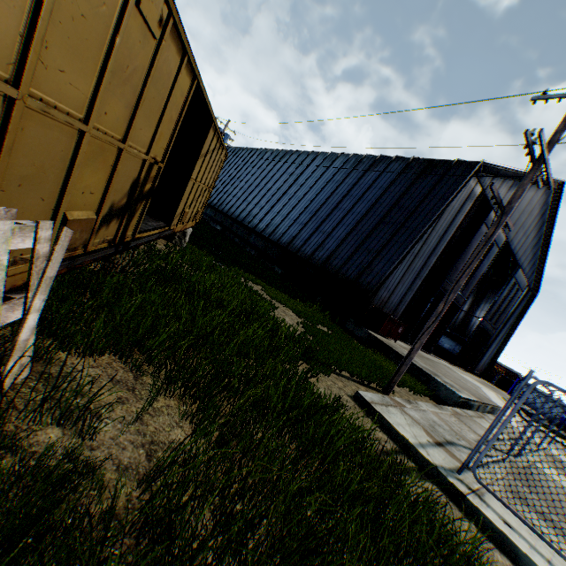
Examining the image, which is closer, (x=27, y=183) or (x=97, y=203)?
(x=27, y=183)

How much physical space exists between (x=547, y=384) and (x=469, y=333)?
3550cm

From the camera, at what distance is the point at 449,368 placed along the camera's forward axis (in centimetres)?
2059

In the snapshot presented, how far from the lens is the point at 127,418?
2574mm

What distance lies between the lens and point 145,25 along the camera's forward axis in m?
2.97

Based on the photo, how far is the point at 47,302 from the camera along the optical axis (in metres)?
3.10

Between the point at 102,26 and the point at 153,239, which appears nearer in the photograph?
the point at 102,26

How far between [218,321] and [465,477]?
5.21m

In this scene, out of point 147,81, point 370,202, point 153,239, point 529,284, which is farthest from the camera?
point 529,284

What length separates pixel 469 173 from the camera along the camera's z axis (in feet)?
50.5

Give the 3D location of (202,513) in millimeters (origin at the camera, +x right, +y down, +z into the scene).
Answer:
(-469, 1335, 1640)

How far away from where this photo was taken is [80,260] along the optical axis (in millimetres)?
3619

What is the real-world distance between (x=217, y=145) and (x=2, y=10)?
8503mm

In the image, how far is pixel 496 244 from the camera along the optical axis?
20719 millimetres

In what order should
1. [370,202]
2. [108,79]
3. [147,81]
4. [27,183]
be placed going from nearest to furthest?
[27,183] → [108,79] → [147,81] → [370,202]

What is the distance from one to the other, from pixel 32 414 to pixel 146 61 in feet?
12.3

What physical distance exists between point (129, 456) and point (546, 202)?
103 ft

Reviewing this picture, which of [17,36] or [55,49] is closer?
[17,36]

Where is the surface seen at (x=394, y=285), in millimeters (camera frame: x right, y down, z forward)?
(6529, 129, 16516)

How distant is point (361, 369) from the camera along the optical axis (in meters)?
7.92

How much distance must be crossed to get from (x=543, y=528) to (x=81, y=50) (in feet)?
29.5

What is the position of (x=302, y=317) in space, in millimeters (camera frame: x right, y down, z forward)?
(817, 1399, 11625)

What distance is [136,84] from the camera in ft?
10.8
